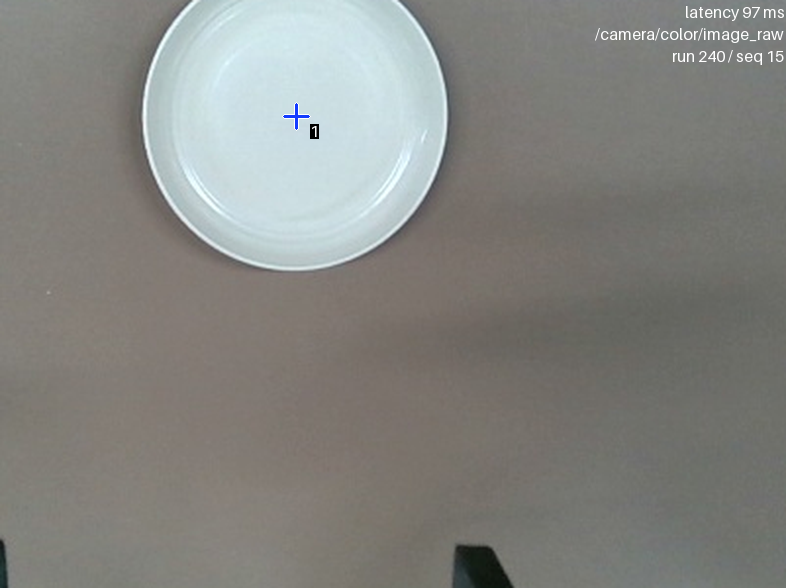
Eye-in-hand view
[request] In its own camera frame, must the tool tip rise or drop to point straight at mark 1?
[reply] Up, in its own frame.
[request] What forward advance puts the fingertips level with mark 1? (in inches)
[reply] 14.2 inches ahead.
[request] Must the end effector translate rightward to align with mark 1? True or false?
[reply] true
